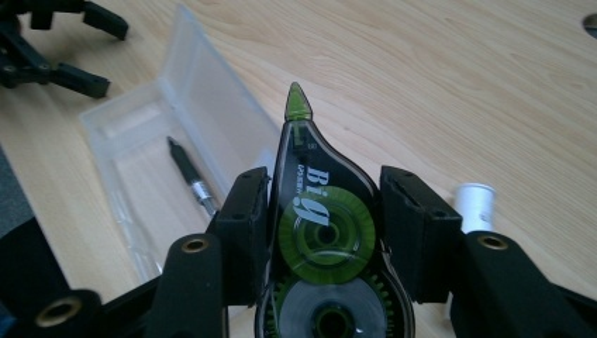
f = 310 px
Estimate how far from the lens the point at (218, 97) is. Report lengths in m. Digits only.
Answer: 0.286
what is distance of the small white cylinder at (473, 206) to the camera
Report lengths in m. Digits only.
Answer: 0.199
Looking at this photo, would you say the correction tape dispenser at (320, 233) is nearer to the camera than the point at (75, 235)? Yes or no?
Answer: yes
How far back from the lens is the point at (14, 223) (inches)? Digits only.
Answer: 36.0
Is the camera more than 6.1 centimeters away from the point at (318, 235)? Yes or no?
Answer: yes
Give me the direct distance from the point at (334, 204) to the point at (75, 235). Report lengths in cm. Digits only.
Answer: 22.8
